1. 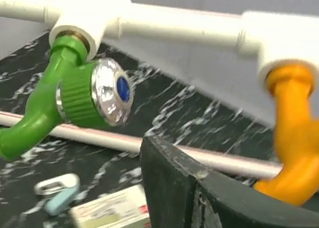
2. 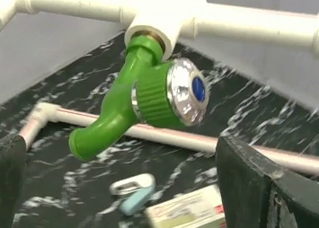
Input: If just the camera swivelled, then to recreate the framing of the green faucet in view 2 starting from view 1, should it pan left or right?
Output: Left
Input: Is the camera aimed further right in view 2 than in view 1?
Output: No
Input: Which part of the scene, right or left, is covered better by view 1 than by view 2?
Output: Right
